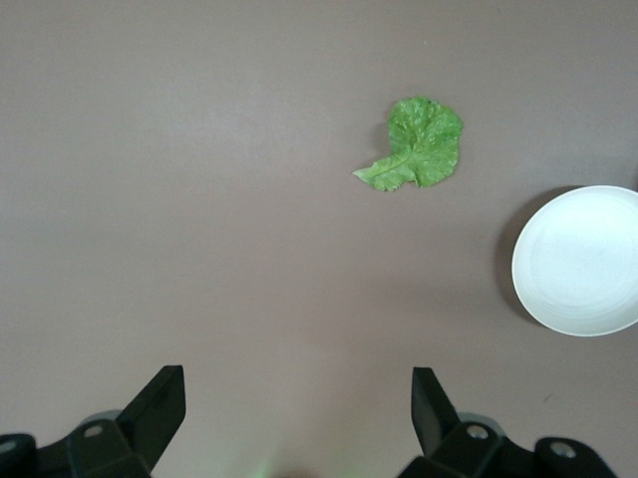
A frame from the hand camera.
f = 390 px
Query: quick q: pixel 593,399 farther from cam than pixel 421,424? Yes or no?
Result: Yes
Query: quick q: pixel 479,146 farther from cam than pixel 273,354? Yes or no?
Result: No
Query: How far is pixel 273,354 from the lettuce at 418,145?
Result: 41.1 cm
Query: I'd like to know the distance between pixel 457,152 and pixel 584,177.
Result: 18.9 cm
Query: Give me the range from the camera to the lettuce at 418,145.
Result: 57.3 cm
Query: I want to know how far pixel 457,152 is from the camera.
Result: 57.3 cm
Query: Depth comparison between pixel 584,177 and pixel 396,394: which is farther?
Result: Pixel 396,394
